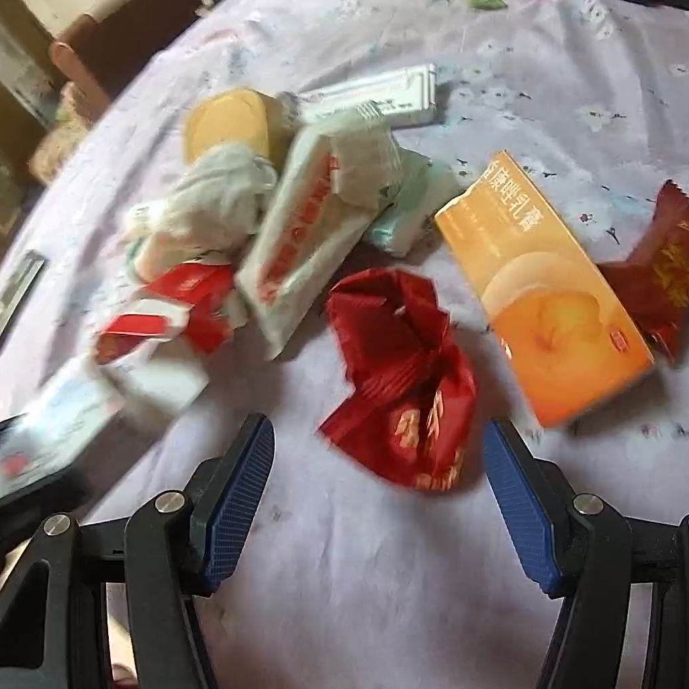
the red packet at pixel (404, 424) real width	4.7cm.
the red packet at pixel (404, 424) tip-to-tip length	7.8cm.
the red packet at pixel (404, 424) to the orange box at pixel (572, 345) straight line	6.6cm.
